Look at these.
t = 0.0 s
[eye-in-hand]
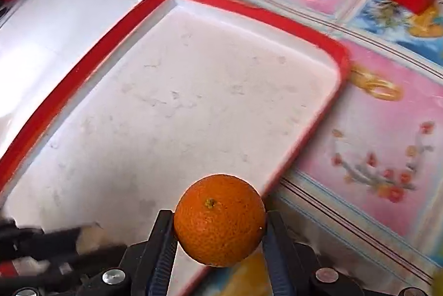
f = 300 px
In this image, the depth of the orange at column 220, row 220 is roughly 102mm.
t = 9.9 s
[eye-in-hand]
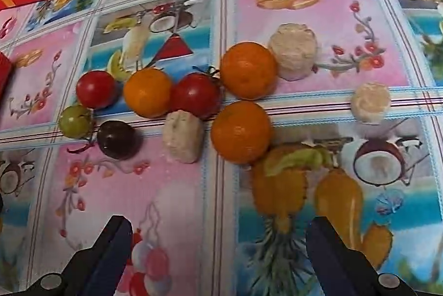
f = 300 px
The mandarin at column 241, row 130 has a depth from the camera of 159mm.
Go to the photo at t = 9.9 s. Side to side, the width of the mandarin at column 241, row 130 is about 34mm.
